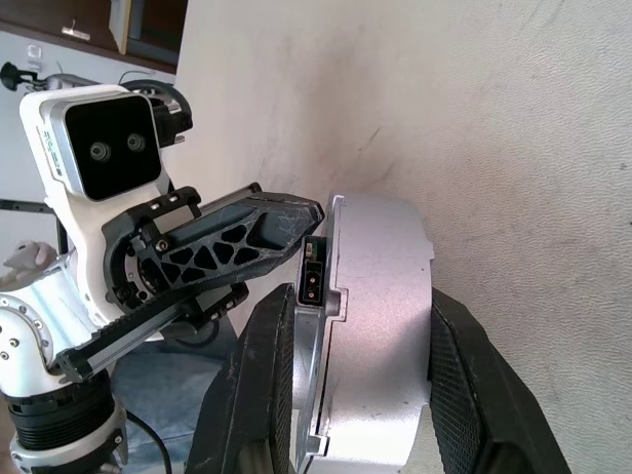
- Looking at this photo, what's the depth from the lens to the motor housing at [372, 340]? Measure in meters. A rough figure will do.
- 0.08 meters.
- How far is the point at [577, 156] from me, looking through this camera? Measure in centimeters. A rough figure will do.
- 11 centimeters.
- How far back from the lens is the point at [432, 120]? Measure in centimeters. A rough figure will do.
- 16 centimeters.
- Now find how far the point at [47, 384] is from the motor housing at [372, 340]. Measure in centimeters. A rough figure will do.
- 23 centimeters.
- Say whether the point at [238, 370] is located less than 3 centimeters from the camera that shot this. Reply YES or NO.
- NO.
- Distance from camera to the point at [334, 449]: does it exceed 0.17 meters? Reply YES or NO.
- NO.
